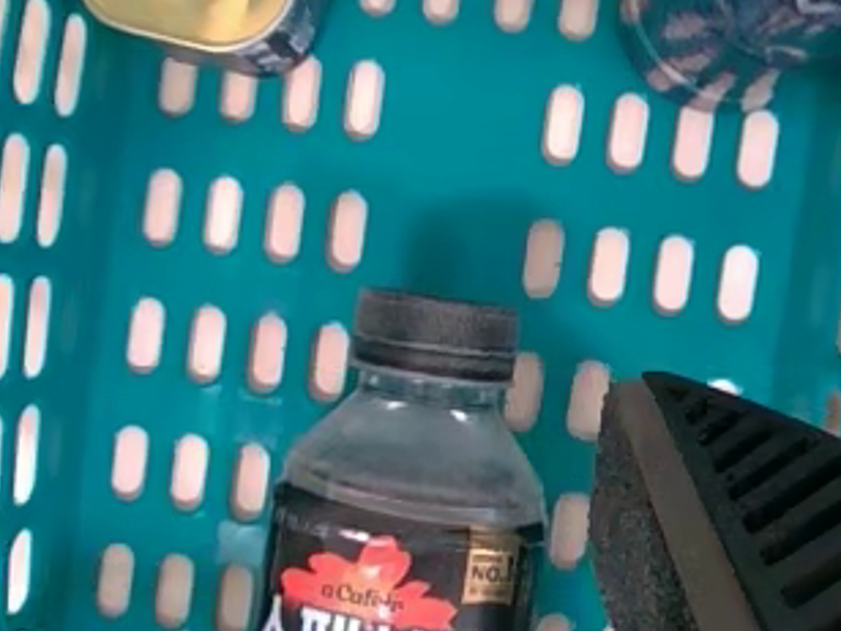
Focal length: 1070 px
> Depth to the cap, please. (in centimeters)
24.5 centimetres
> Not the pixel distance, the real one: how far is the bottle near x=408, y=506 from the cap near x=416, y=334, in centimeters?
3.9 centimetres
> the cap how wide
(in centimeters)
1.8 centimetres
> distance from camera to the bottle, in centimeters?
23.4 centimetres
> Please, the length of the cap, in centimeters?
3.9 centimetres
